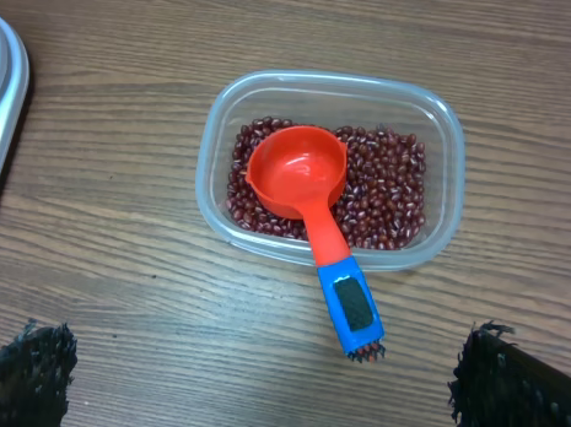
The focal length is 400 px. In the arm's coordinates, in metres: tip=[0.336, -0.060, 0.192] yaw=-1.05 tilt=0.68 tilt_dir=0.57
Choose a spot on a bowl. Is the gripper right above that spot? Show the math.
Bowl: at (332, 101)
Spot straight below the gripper: (282, 320)
Error right in the image ≈ 0.034 m
Error up in the image ≈ 0.144 m
Image right, in the arm's axes = (cos(yaw), sin(yaw)) = (cos(-1.05), sin(-1.05)) = (0.498, -0.867)
Image up, in the arm's axes = (-sin(yaw), cos(yaw)) = (0.867, 0.498)
Move = error right × image right + error up × image up = 0.034 × (0.498, -0.867) + 0.144 × (0.867, 0.498) = (0.142, 0.042) m
Target = tip + move = (0.336, -0.060) + (0.142, 0.042) = (0.478, -0.018) m
Distance to move = √(0.142² + 0.042²) = 0.148 m
Lined up (within 0.02 m)? 0.148 ≥ 0.02, so no
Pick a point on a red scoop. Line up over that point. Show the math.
Red scoop: at (296, 167)
Spot straight below the gripper: (282, 320)
Error right in the image ≈ 0.010 m
Error up in the image ≈ 0.105 m
Image right, in the arm's axes = (cos(yaw), sin(yaw)) = (cos(-1.05), sin(-1.05)) = (0.498, -0.867)
Image up, in the arm's axes = (-sin(yaw), cos(yaw)) = (0.867, 0.498)
Move = error right × image right + error up × image up = 0.010 × (0.498, -0.867) + 0.105 × (0.867, 0.498) = (0.096, 0.044) m
Target = tip + move = (0.336, -0.060) + (0.096, 0.044) = (0.432, -0.016) m
Distance to move = √(0.096² + 0.044²) = 0.106 m
Lined up before the move (within 0.02 m)? 0.106 ≥ 0.02, so no
